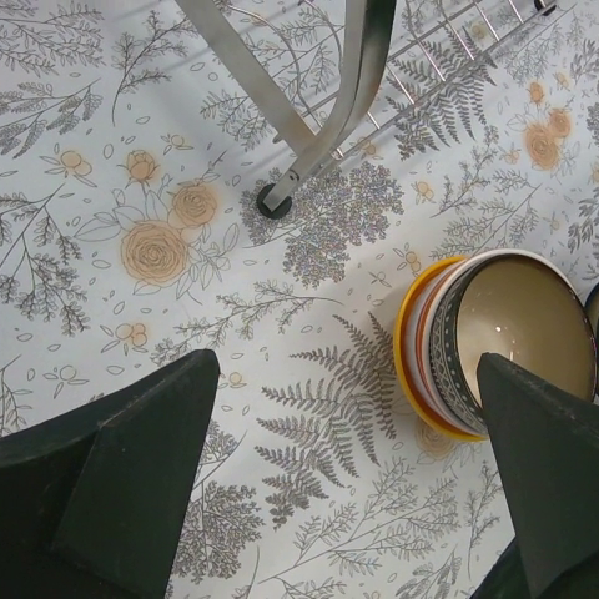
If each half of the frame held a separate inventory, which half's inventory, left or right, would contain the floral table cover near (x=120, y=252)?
left
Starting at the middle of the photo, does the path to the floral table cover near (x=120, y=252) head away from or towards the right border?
away from
